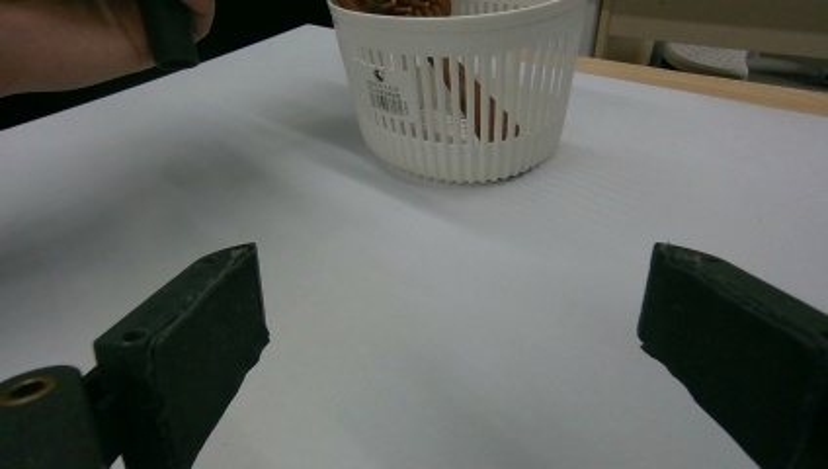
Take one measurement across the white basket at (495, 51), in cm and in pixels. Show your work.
Real size ≈ 13.4 cm
Opposite edges: (352, 91), (569, 91)
Apparent size = 569 − 352 = 217 px
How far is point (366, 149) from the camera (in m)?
0.320
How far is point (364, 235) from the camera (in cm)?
24.6
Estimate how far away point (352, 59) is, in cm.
25.3
